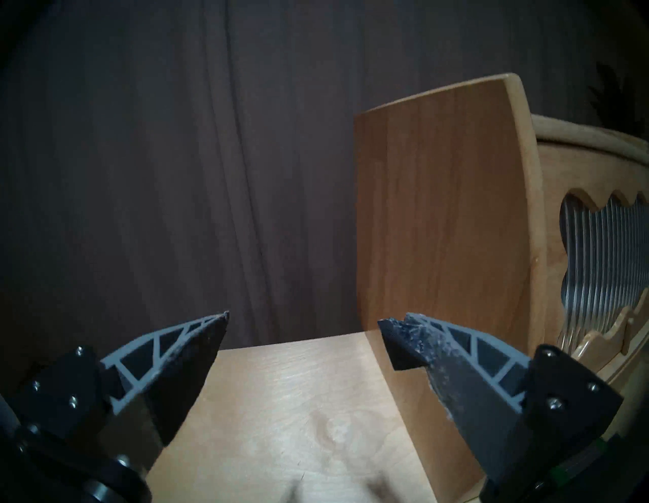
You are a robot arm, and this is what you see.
**Question:** Please report how much more distance separates the camera from pixel x=212, y=156 than from pixel x=295, y=468.
[1] 850 mm
[2] 1365 mm
[3] 529 mm
[4] 2192 mm
**Answer:** [3] 529 mm

**Question:** Distance between pixel x=295, y=468 and pixel x=507, y=42 please
[1] 2823 mm
[2] 1435 mm
[3] 5554 mm
[4] 10929 mm
**Answer:** [2] 1435 mm

**Question:** does pixel x=290, y=330 sit further than 520 mm away from the lens
[1] Yes
[2] No
**Answer:** [1] Yes

**Question:** Pixel x=263, y=41 is it farther from camera than pixel x=489, y=275?
[1] No
[2] Yes
**Answer:** [2] Yes

